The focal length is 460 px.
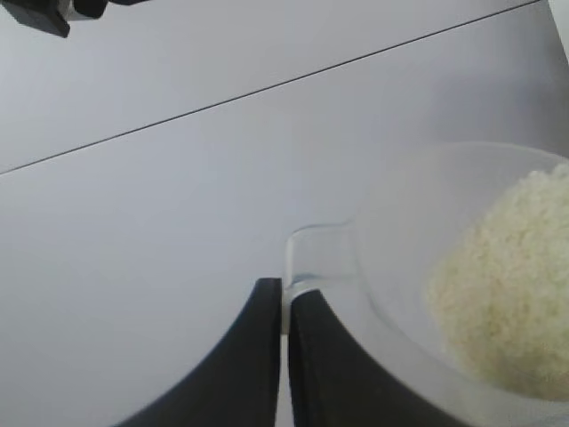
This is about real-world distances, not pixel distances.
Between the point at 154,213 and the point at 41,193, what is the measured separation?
4.90 inches

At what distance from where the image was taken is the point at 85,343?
508mm

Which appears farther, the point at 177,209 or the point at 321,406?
the point at 177,209

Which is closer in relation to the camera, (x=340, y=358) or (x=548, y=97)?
(x=340, y=358)

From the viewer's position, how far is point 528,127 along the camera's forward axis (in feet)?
1.569

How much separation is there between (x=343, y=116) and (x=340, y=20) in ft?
0.324

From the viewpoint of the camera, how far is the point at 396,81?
0.483m

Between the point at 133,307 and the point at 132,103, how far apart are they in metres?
0.220

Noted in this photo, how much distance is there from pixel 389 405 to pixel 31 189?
1.725ft

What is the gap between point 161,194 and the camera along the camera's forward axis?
19.44 inches

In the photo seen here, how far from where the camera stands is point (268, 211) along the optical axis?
491 mm

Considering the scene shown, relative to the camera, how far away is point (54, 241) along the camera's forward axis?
0.502 metres

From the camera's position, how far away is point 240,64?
484 millimetres

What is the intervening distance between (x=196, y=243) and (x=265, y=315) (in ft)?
1.347

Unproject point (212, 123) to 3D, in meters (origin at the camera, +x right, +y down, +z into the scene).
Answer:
(-0.082, -0.083, 0.487)

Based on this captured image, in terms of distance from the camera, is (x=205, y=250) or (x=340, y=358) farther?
(x=205, y=250)

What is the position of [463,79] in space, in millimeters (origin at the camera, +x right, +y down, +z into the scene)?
(181, -127, 481)

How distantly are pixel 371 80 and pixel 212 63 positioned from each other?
0.168 m

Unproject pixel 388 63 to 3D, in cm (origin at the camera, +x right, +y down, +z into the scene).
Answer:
(10.2, -14.4, 48.2)

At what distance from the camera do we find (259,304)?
101 mm

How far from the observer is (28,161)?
498 mm
